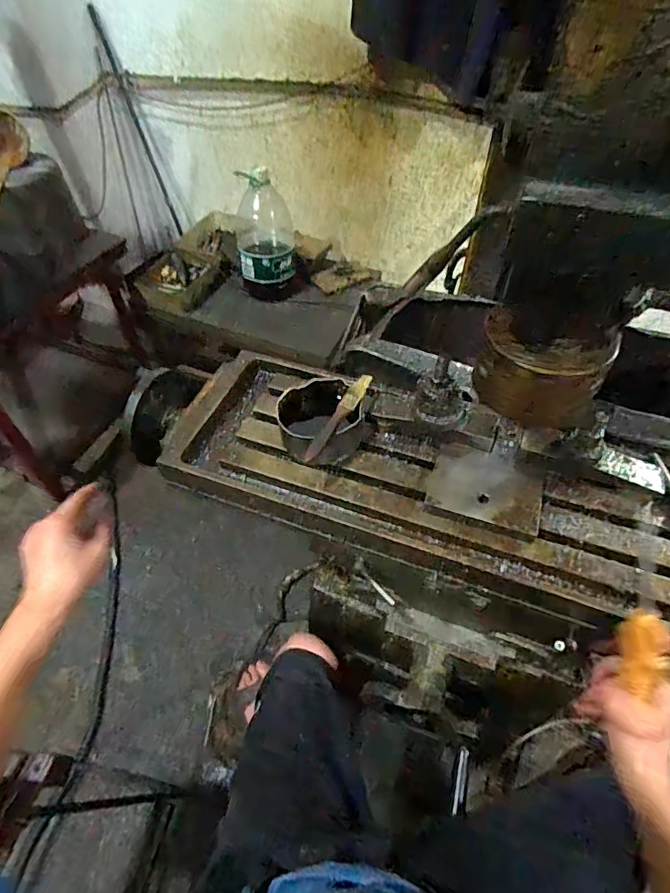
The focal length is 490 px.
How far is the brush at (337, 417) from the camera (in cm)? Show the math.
Opposite edges: (369, 375), (304, 462)
Real span across the view ~ 13.4 cm
Span in the image = sqrt((369 - 304)**2 + (462 - 375)**2) = 109 px
Depth = focal length * real span / span in the image = 490 * 13.4 / 109 = 60.2 cm
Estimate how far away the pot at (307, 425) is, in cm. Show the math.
Opposite edges: (276, 421), (366, 421)
Real span across the view ~ 11.8 cm
Span in the image = 366 - 276 = 90 px
Depth = focal length * real span / span in the image = 490 * 11.8 / 90 = 64.2 cm
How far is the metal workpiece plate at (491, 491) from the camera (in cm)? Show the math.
Opposite edges: (432, 468), (541, 504)
Real span across the view ~ 13.7 cm
Span in the image = sqrt((541 - 432)**2 + (504 - 468)**2) = 115 px
Depth = focal length * real span / span in the image = 490 * 13.7 / 115 = 58.4 cm
